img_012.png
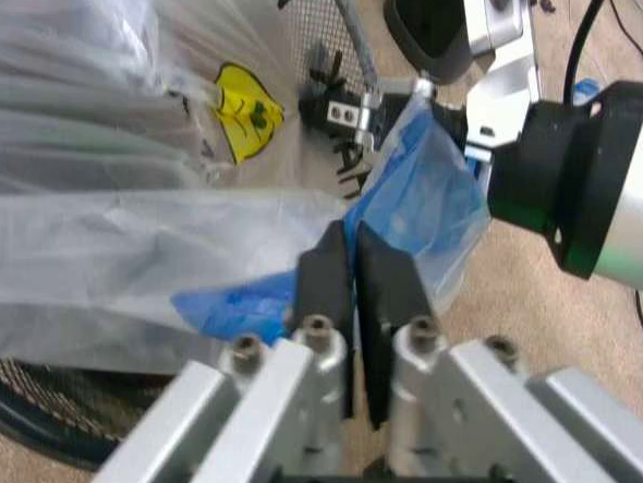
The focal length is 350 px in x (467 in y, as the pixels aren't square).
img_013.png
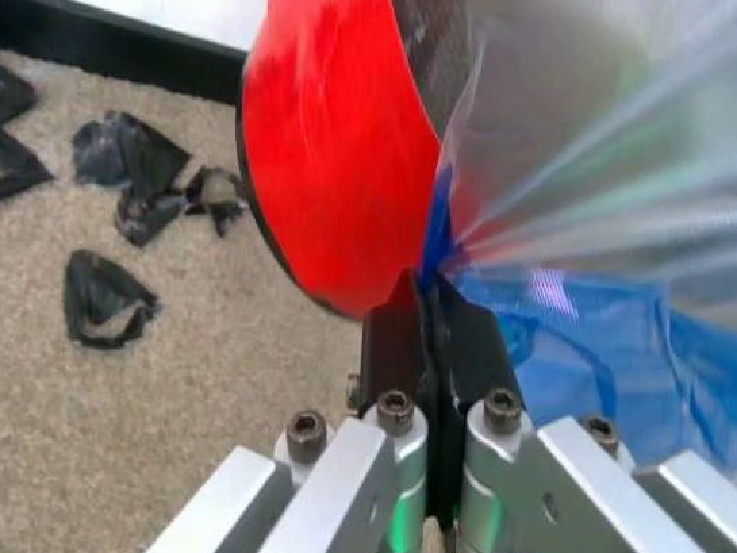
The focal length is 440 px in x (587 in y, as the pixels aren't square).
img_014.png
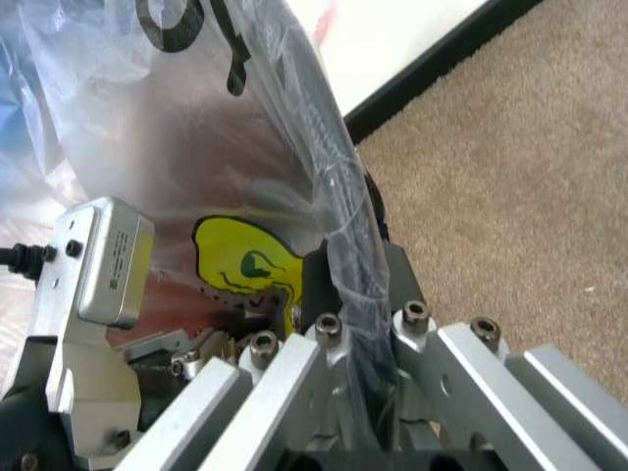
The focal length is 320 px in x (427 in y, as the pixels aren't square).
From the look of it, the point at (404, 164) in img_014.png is 48.2 centimetres from the camera.
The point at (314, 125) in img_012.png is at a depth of 26.3 centimetres.
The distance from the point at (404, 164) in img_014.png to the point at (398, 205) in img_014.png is 5.3 centimetres.
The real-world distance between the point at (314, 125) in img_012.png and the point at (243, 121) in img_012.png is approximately 5.2 centimetres.
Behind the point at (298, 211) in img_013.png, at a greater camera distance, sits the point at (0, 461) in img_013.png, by 6.9 centimetres.
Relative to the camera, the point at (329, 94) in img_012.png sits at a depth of 25.4 centimetres.
